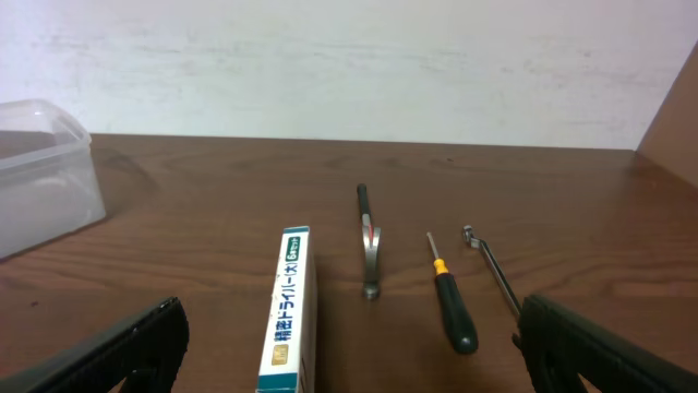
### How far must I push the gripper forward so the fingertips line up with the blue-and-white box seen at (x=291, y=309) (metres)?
0.082 m

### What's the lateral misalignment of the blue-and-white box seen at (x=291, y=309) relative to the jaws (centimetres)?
left by 3.1 cm

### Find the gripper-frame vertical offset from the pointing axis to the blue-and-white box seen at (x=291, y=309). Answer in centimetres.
down by 6.9 cm

